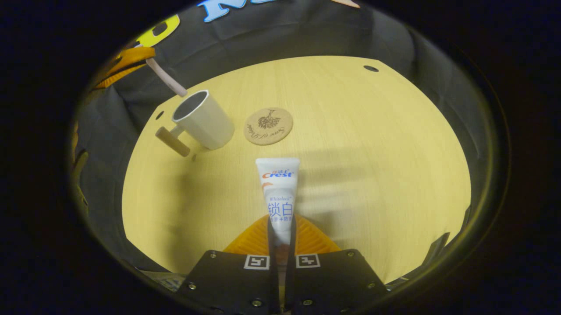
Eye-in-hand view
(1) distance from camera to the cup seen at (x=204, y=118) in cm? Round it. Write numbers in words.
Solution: Nineteen centimetres
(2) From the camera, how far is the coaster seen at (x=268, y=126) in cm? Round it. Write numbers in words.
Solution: Twenty-five centimetres
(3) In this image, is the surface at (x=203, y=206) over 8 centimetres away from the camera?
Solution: Yes
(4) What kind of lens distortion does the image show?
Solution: fisheye, with black corners
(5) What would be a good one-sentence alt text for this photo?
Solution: A fisheye view of a gripper with orange fingers at a light wooden table set against dark cloth.
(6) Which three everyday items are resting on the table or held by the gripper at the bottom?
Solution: mug, round coaster, toothpaste tube
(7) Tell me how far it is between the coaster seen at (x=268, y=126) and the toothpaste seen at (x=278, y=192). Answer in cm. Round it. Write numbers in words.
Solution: Sixteen centimetres
